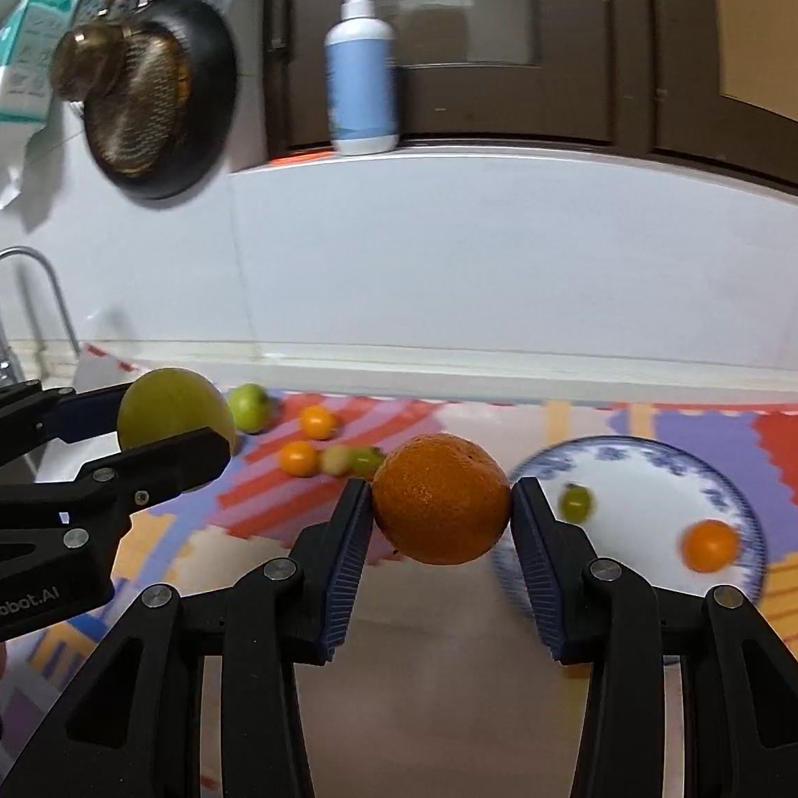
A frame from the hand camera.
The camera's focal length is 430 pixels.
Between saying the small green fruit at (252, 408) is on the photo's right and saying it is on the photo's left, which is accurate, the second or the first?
The second.

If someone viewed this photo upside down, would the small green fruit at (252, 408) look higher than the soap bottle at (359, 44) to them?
Yes.

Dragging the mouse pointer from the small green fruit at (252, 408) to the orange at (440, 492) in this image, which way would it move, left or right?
Right.

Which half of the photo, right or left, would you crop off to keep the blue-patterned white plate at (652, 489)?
Left.

